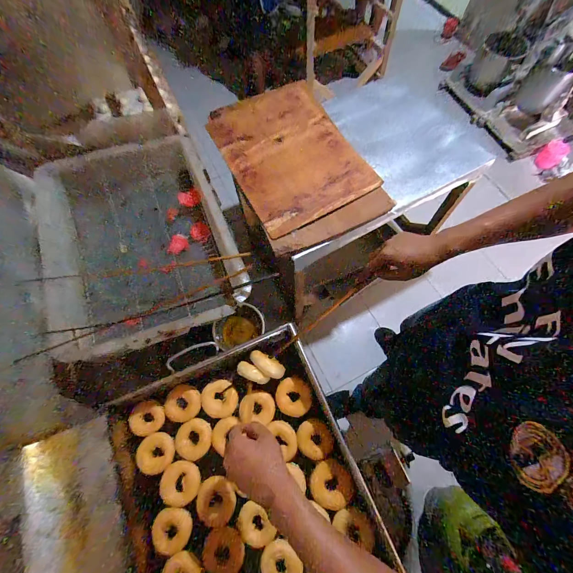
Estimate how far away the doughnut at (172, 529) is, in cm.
62.1
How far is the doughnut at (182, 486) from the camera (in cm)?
66.0
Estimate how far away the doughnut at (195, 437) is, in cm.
69.5
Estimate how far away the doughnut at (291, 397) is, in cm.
70.1
